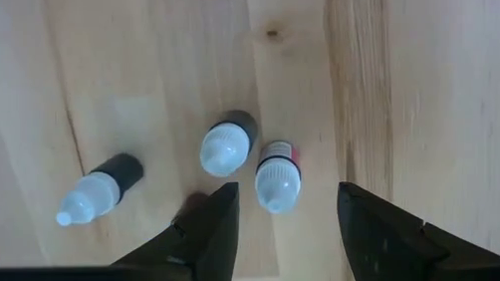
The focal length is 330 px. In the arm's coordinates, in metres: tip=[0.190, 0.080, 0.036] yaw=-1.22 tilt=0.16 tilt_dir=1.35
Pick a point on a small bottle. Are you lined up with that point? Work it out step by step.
Small bottle: pixel (103, 185)
Spot straight below the gripper: (296, 191)
Error right in the picture: about -0.080 m
Error up in the picture: about -0.005 m
Picture right, in the arm's axes = (cos(yaw), sin(yaw)) = (cos(-1.22), sin(-1.22)) = (0.344, -0.939)
Picture up, in the arm's axes = (-sin(yaw), cos(yaw)) = (0.939, 0.344)
Move = error right * picture right + error up * picture up = -0.080 * (0.344, -0.939) + (-0.005) * (0.939, 0.344) = (-0.032, 0.073) m
Goal = tip + move = (0.190, 0.080) + (-0.032, 0.073) = (0.158, 0.153) m
Length of the move = sqrt((-0.032)^2 + 0.073^2) = 0.080 m
Lined up (within 0.02 m)? 0.080 >= 0.02, so no
